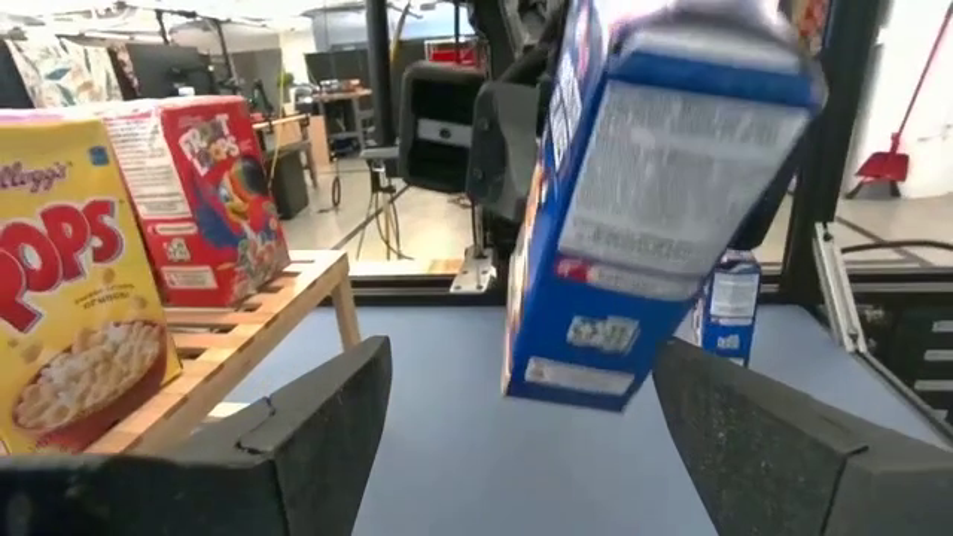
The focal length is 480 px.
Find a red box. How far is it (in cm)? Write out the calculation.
Pixel: (183, 139)
Edges: (167, 99), (240, 297)
Apparent span = sqrt((240 - 167)**2 + (297 - 99)**2) = 211 px
Actual span ~ 11.9 cm
Depth = focal length * actual span / apparent span = 480 * 11.9 / 211 = 27.1 cm
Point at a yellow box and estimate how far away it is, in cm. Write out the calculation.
Pixel: (87, 352)
Edges: (90, 121), (90, 442)
Apparent span = 442 - 121 = 321 px
Actual span ~ 12.6 cm
Depth = focal length * actual span / apparent span = 480 * 12.6 / 321 = 18.8 cm
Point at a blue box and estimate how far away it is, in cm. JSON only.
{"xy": [687, 101], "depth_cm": 8.4}
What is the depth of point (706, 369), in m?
0.09
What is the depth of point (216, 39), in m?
4.81
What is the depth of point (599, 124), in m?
0.09
